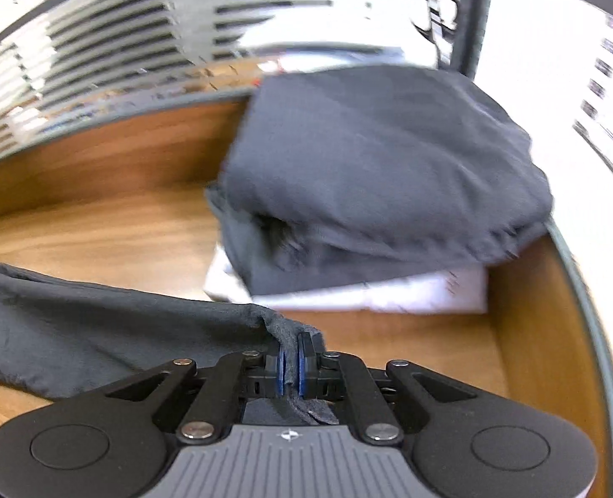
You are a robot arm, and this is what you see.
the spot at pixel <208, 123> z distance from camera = 351mm
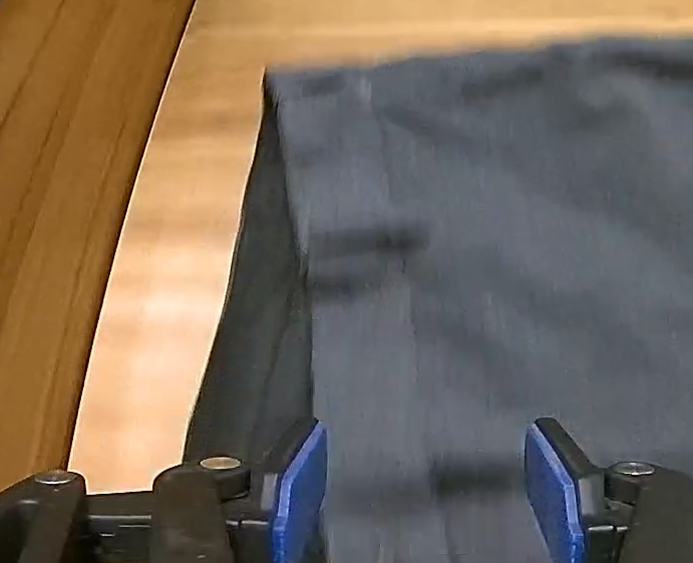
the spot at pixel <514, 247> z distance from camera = 255mm
